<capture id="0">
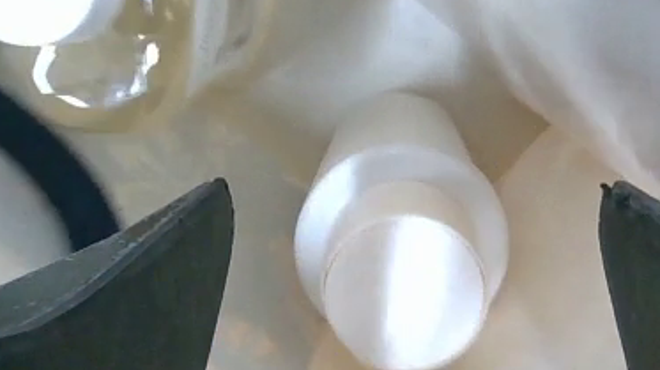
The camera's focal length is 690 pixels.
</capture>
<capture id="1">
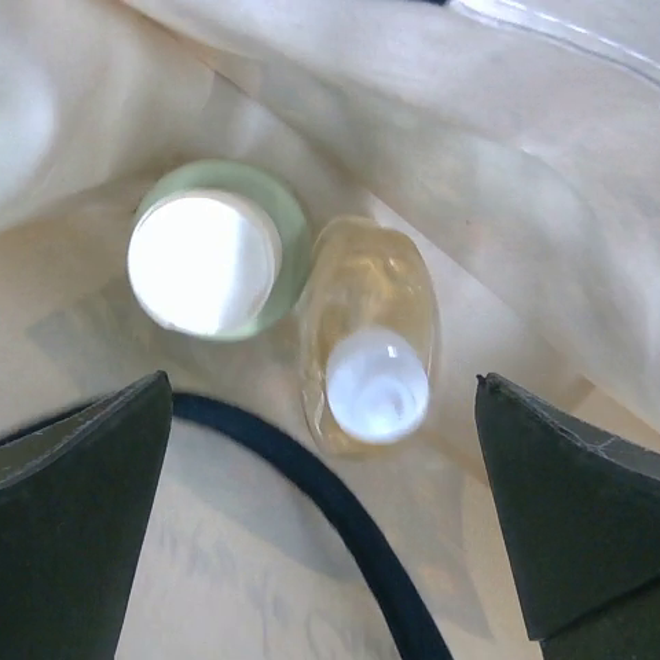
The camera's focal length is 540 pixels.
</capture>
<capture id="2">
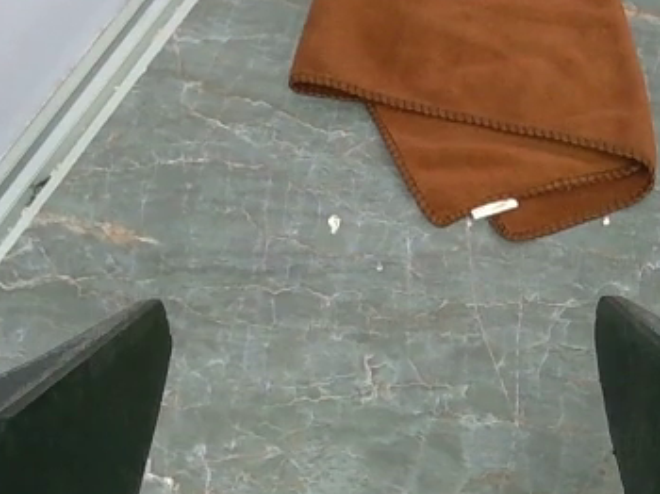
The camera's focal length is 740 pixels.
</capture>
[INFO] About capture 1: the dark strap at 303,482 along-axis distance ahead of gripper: 18 millimetres
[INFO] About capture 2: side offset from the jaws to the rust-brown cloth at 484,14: 60 millimetres right
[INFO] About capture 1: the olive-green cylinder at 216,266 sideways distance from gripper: 34 millimetres left
